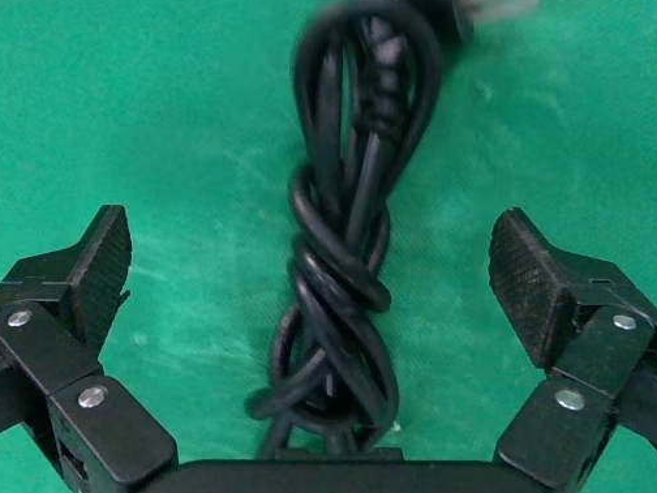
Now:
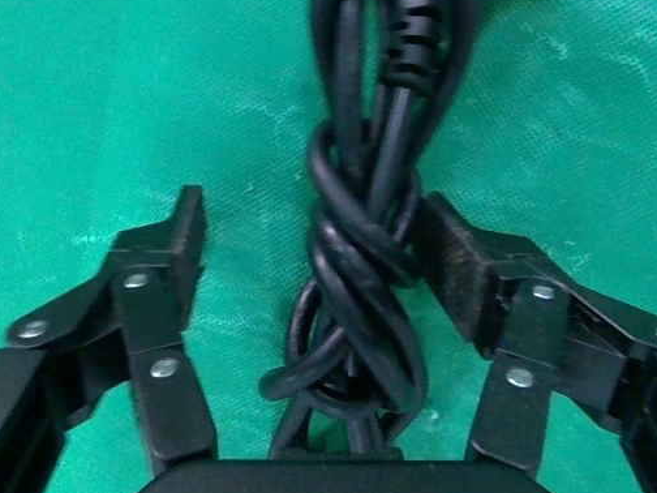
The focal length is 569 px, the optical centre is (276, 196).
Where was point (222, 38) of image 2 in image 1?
[182, 93]
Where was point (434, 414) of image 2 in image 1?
[393, 427]
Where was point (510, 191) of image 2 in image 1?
[447, 218]
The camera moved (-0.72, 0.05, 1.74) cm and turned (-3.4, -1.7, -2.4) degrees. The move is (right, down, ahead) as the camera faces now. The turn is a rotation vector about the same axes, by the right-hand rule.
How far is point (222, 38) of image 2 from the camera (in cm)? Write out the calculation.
In image 1: (182, 93)
Lens distortion: small
With the camera's turn undone = (182, 93) rotated by (3.4, 1.7, 2.4) degrees = (203, 55)
Parallax in x = 203 - 222 = -19 px
Pixels from centre = 203 - 276 = -73 px
Depth = (focal length × move right - pixels from centre × move ahead) / parallax = (569 × (-0.72) - (-73) × 1.74) / (-19) = (-409.68 - (-127.02)) / (-19) = -282.66 / (-19) = 14.9 cm
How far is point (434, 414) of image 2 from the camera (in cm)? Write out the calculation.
In image 1: (393, 427)
Lens distortion: small
With the camera's turn undone = (393, 427) rotated by (3.4, 1.7, 2.4) degrees = (399, 395)
Parallax in x = 399 - 434 = -35 px
Pixels from centre = 399 - 276 = 123 px
Depth = (focal length × move right - pixels from centre × move ahead) / parallax = (569 × (-0.72) - 123 × 1.74) / (-35) = (-409.68 - 214.02) / (-35) = -623.7 / (-35) = 17.8 cm
